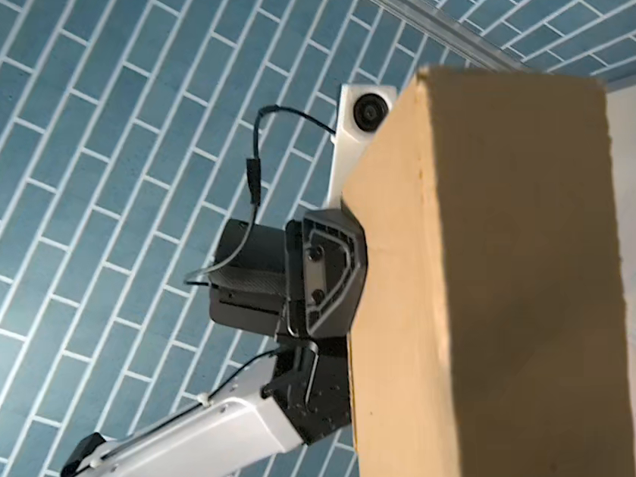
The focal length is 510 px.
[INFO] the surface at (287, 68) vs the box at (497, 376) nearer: The box at (497, 376).
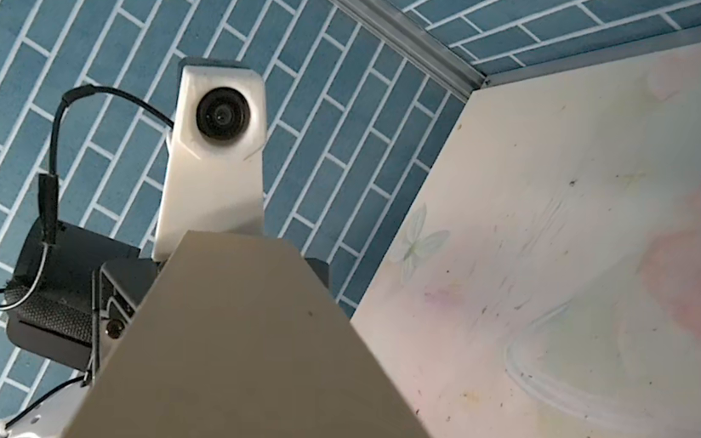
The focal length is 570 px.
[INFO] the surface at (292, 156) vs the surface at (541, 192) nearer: The surface at (541, 192).
